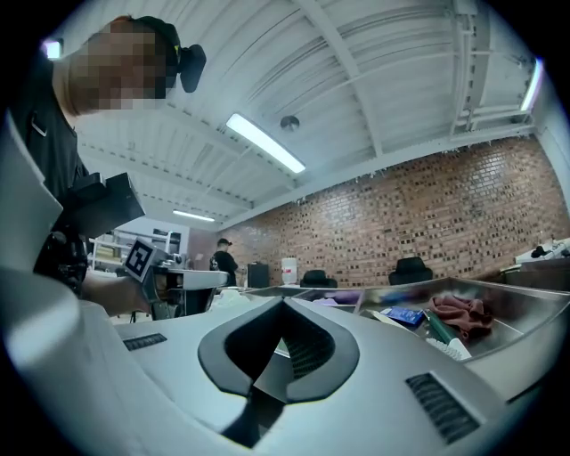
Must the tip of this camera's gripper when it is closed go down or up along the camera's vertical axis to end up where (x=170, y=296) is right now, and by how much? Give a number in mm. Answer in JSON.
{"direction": "down", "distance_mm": 63}

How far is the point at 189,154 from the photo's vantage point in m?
2.61

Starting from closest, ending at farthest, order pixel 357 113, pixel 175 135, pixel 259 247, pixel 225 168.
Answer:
pixel 357 113, pixel 175 135, pixel 225 168, pixel 259 247

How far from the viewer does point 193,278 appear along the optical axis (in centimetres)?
18.8

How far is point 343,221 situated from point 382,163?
1.47 m

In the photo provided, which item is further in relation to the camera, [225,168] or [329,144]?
[225,168]

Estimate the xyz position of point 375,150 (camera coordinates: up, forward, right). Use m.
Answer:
(1.562, 2.149, 1.934)

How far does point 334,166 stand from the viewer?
9.846 feet

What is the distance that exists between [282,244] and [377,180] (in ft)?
8.76

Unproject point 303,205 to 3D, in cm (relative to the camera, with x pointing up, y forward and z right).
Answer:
(57.9, 337.3, 59.3)

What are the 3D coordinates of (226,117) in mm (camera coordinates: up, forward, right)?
(1952, 1857, -942)

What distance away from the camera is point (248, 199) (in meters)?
4.82

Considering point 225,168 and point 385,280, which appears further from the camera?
point 225,168

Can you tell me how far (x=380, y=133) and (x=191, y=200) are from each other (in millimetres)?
6422

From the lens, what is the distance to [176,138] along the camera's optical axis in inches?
83.85

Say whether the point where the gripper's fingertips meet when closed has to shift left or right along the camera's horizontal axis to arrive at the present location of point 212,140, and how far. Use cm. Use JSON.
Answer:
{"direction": "left", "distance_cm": 124.1}

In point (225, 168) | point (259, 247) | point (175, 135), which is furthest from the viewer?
point (259, 247)

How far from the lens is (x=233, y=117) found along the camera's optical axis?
4.404ft

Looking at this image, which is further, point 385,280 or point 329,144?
point 329,144

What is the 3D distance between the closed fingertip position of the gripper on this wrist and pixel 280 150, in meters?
2.19

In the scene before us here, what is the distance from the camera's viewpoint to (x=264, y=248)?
4.01 meters

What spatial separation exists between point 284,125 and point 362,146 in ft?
6.25

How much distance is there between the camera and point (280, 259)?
11.458 feet

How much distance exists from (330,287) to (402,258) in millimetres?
1293

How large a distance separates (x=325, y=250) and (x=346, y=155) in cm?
220.5

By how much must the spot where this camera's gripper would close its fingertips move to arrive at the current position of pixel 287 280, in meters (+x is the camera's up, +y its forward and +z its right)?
(-1.110, 2.680, 0.160)

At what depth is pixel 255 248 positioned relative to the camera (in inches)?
169.89
